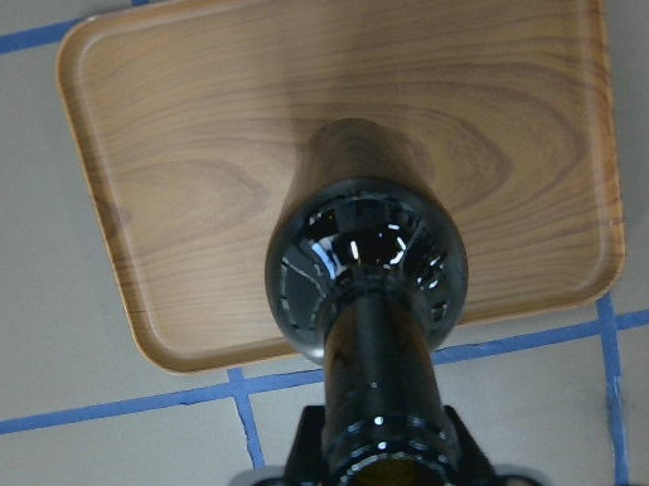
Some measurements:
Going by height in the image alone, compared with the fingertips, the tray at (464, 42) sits higher.
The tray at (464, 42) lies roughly 25.0 cm from the fingertips.
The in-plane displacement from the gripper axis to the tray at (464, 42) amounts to 6.3 cm to the right and 14.8 cm up.
